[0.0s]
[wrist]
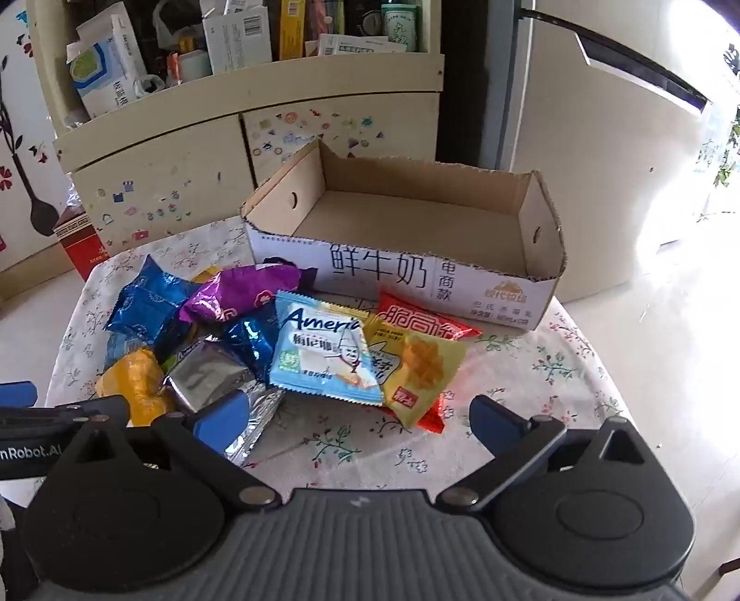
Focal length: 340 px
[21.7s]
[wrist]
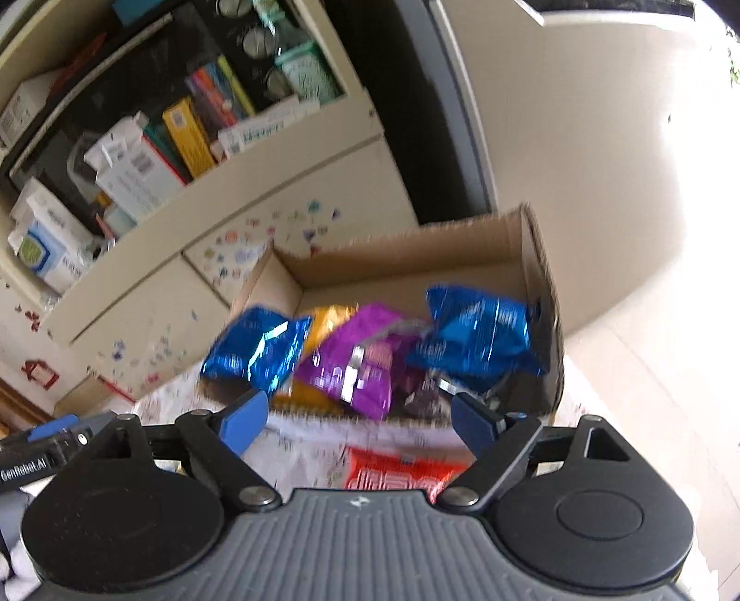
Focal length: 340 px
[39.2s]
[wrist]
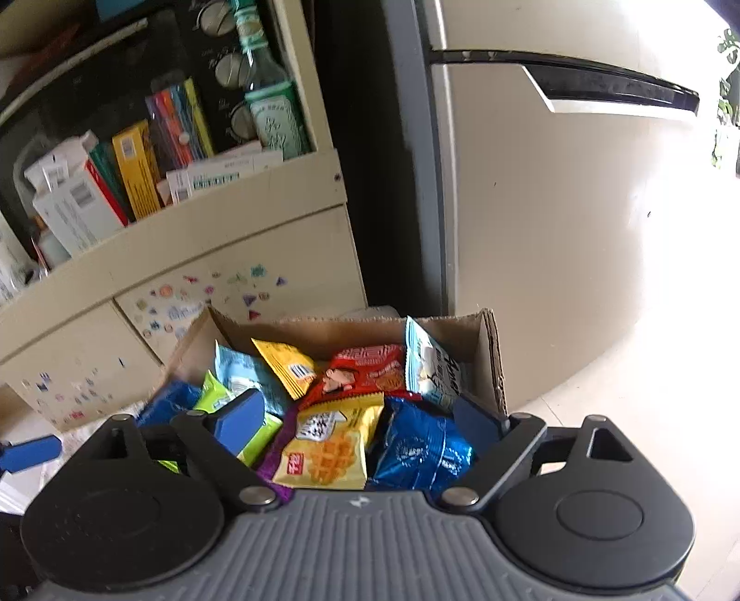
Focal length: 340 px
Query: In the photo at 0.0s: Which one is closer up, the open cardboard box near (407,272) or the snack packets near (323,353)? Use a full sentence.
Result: From the camera's viewpoint, the closer of the open cardboard box near (407,272) and the snack packets near (323,353) is the snack packets.
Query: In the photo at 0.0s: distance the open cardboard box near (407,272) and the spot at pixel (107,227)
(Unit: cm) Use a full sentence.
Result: Going straight from the open cardboard box near (407,272) to the spot at pixel (107,227) covers 45 centimeters.
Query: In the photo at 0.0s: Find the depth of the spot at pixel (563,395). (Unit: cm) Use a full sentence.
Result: The distance from the camera to the spot at pixel (563,395) is 25 centimeters.
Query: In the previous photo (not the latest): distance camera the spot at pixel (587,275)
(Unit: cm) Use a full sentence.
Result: The depth of the spot at pixel (587,275) is 44 centimeters.
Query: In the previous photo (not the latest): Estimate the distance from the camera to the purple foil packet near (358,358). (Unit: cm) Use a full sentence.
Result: The camera is separated from the purple foil packet near (358,358) by 25 centimeters.
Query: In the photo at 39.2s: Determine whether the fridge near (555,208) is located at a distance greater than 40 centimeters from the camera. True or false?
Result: False.
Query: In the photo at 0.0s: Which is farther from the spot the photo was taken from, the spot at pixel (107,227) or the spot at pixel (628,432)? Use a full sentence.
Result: In terms of distance to the camera, between the spot at pixel (107,227) and the spot at pixel (628,432) the larger belongs to the spot at pixel (107,227).
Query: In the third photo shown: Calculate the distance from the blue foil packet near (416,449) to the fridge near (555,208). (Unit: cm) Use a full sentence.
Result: The vector from the blue foil packet near (416,449) to the fridge near (555,208) has a length of 26 centimeters.
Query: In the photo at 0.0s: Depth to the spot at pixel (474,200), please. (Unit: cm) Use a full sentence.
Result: The spot at pixel (474,200) is at a depth of 41 centimeters.
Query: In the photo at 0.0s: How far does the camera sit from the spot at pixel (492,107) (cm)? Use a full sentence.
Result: The spot at pixel (492,107) has a depth from the camera of 41 centimeters.
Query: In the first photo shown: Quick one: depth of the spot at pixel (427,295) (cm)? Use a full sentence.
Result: Along the camera's viewing axis, the spot at pixel (427,295) is 30 centimeters out.
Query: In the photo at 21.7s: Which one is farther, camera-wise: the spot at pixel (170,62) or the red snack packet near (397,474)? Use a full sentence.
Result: From the camera's viewpoint, the farther of the spot at pixel (170,62) and the red snack packet near (397,474) is the spot at pixel (170,62).
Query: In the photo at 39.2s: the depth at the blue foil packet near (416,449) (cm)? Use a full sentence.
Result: Measured from the camera, the blue foil packet near (416,449) is 19 centimeters away.
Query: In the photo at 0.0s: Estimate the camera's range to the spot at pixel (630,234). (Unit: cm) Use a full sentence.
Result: Relative to the camera, the spot at pixel (630,234) sits at a depth of 55 centimeters.
